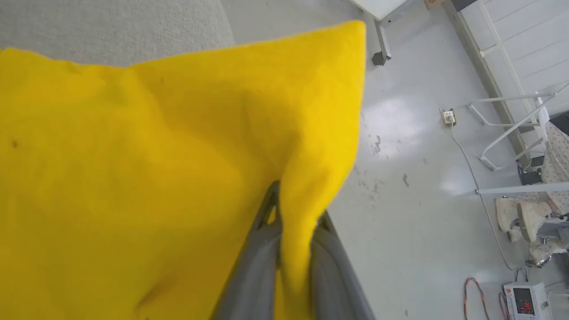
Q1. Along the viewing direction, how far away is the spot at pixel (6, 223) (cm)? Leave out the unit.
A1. 10.4

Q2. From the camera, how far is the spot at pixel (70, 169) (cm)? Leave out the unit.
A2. 10.9

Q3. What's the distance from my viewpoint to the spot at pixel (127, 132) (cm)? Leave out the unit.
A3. 11.7

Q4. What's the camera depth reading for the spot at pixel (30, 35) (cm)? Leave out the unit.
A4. 16.3

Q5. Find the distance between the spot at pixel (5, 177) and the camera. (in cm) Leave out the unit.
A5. 10.5

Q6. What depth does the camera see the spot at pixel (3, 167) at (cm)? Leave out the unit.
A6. 10.6

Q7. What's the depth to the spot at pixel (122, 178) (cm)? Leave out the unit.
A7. 11.1

